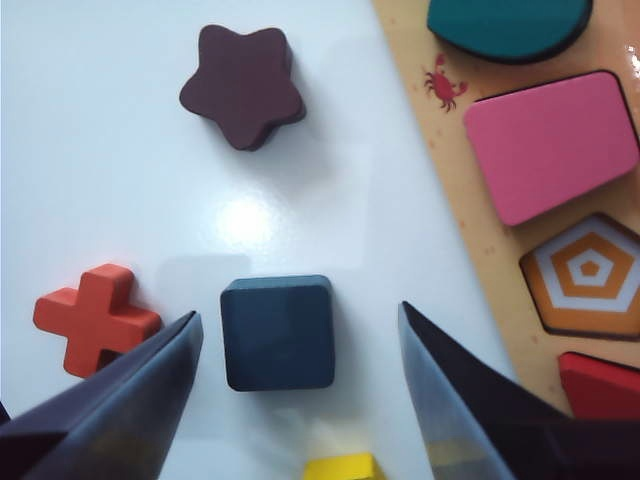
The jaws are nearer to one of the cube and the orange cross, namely the cube.
